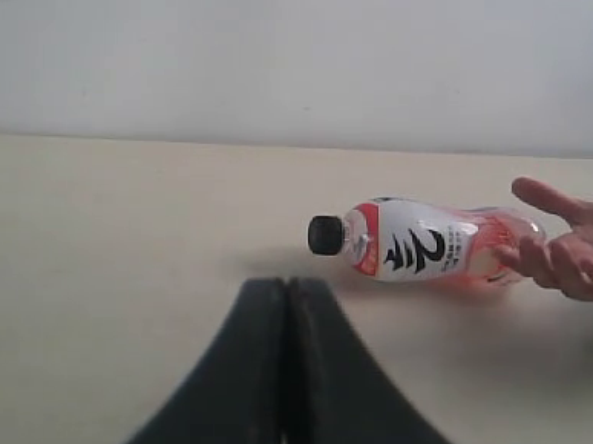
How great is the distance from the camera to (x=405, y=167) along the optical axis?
33.83 inches

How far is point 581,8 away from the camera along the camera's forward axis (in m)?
0.928

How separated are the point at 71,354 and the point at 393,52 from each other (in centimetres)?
52.2

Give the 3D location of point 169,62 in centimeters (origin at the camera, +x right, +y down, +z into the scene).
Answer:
(-12.3, -15.4, 71.1)

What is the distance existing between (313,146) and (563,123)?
15.63 inches

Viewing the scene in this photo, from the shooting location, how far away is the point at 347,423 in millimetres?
80

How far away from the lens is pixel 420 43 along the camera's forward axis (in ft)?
2.757

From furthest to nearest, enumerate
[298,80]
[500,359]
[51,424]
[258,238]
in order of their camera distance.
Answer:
[298,80] → [258,238] → [500,359] → [51,424]

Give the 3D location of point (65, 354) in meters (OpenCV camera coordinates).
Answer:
(-0.134, 0.076, 0.448)

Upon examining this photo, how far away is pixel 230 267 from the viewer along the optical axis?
0.575m

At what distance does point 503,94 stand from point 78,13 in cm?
54.7

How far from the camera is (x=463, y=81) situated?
2.970ft

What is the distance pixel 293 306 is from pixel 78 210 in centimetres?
51.4

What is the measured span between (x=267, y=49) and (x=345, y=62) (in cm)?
9.9

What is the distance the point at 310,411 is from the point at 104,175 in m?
0.596

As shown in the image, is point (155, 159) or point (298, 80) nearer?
point (155, 159)

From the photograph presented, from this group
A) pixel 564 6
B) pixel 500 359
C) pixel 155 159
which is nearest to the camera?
pixel 500 359

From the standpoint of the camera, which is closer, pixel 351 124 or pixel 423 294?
pixel 423 294

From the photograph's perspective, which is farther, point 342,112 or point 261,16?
point 342,112

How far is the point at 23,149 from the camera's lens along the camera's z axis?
0.657 metres

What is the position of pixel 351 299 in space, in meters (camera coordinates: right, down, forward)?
(0.042, 0.058, 0.582)

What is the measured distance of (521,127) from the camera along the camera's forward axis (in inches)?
39.46

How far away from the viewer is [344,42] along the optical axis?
79.1 centimetres
